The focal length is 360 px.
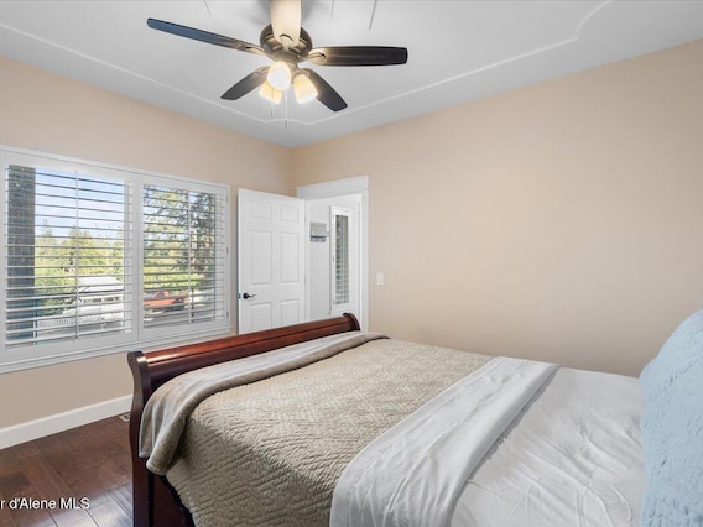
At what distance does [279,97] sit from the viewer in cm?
224

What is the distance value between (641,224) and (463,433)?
2190 mm

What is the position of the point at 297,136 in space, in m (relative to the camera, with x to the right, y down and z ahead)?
(-0.61, -1.43, 4.03)

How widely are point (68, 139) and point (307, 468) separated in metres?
3.15

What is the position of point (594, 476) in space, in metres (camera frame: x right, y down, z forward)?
(0.63, 0.56, 0.92)

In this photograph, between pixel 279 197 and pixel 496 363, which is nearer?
pixel 496 363

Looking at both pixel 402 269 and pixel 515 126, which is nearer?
pixel 515 126

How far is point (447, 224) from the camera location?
3.24m

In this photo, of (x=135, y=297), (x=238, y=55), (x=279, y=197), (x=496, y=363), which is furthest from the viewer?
(x=279, y=197)

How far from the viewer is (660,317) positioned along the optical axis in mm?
2322

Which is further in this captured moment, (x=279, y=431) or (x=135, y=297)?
(x=135, y=297)

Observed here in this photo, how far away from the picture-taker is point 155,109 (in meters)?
3.27

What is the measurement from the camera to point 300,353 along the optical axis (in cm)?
199

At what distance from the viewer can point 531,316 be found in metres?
2.79

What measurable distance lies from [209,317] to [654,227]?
376cm

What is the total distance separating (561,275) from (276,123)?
2.97m

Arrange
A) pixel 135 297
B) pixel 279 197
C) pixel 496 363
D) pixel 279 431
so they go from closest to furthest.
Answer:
pixel 279 431 → pixel 496 363 → pixel 135 297 → pixel 279 197

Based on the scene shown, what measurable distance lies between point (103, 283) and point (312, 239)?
8.81 ft

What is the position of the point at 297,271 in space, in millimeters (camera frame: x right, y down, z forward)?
(-635, 93, 4231)

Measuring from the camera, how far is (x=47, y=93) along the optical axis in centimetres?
271

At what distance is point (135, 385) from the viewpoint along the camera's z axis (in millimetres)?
1594

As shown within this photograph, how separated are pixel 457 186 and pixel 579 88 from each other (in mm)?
1109

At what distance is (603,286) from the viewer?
250 centimetres
